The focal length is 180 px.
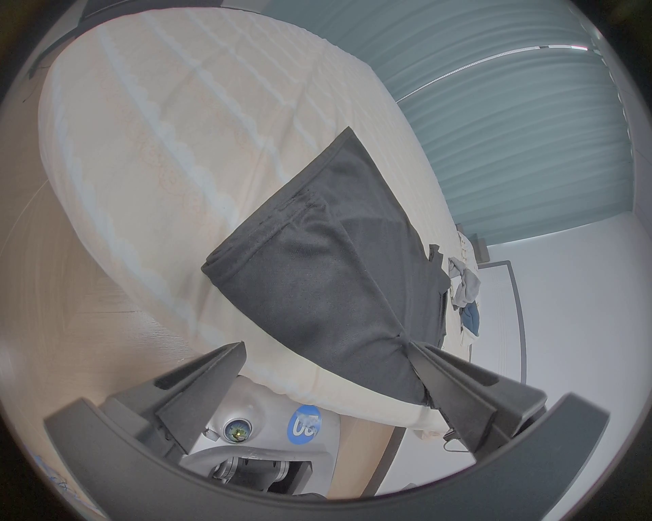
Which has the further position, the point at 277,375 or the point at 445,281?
the point at 445,281

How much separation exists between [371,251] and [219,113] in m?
0.24

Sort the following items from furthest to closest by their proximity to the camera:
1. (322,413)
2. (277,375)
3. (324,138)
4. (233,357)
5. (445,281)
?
(445,281), (322,413), (324,138), (277,375), (233,357)

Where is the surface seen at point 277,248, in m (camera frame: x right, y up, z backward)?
(-0.037, 0.010, -0.137)

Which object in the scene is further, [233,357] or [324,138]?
[324,138]

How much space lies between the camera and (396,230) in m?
0.31

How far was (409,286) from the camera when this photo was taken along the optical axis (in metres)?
0.32

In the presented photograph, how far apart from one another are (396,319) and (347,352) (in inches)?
4.43

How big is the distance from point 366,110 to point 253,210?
0.47m

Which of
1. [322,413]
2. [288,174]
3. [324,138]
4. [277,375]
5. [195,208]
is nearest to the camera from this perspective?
[195,208]

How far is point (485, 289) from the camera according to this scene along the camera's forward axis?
1.25m

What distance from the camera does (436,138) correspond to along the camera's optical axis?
1111 millimetres

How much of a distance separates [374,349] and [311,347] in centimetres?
10.0

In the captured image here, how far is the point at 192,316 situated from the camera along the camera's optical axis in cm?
9.9

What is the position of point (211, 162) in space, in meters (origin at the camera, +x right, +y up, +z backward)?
(-0.091, 0.078, -0.114)

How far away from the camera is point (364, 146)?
0.914ft

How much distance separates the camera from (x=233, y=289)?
0.11 m

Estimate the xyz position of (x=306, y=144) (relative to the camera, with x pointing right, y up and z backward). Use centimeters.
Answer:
(-2.3, 14.6, -19.5)

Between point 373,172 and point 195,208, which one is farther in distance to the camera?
point 373,172

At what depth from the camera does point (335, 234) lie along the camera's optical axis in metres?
0.18

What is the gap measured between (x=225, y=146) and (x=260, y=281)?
0.12m

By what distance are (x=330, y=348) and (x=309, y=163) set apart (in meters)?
0.20

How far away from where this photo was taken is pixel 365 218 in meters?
0.24
